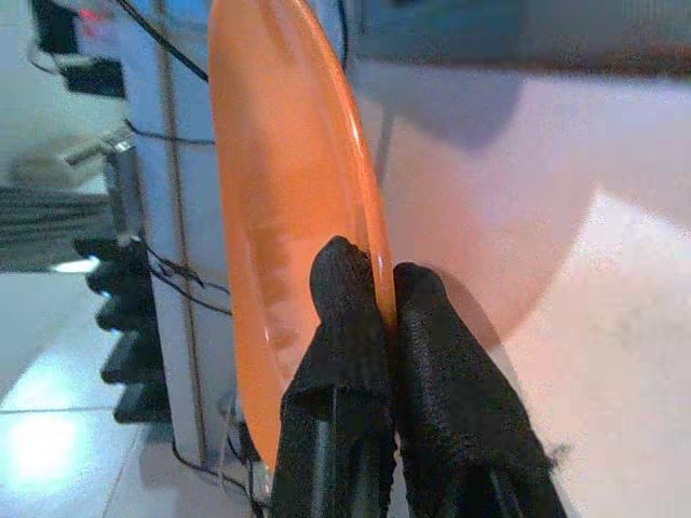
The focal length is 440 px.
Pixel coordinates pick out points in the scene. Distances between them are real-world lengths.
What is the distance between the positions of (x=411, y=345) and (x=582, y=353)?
2.52 inches

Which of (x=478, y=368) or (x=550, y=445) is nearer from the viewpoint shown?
(x=478, y=368)

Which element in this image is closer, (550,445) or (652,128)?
(652,128)

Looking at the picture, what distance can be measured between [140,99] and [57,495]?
26.29 inches

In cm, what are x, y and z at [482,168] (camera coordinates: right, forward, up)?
(4.7, 15.4, 3.4)

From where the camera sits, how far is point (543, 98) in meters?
0.119

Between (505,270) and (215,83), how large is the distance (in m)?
0.159

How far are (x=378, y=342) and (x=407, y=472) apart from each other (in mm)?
20

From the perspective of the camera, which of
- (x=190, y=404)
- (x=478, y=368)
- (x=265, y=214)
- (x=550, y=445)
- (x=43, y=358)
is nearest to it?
(x=478, y=368)

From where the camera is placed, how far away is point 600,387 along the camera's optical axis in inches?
4.08

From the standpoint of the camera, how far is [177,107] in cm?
48.5

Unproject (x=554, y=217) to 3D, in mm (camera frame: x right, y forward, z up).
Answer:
(56, 117, 13)

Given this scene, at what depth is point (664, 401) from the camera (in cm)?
8.6

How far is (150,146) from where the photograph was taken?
49.2cm

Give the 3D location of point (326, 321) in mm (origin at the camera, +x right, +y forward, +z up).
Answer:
(-4, 74, -10)

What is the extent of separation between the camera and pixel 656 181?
0.084m

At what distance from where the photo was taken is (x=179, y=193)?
53.3cm

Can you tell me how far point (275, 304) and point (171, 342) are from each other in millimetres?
480

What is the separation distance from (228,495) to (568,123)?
0.785 m

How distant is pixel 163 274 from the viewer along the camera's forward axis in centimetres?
56.2

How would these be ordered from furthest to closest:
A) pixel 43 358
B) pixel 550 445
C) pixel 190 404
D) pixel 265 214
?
pixel 43 358 > pixel 190 404 > pixel 265 214 > pixel 550 445

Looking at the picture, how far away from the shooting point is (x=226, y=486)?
721mm

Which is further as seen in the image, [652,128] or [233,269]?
[233,269]
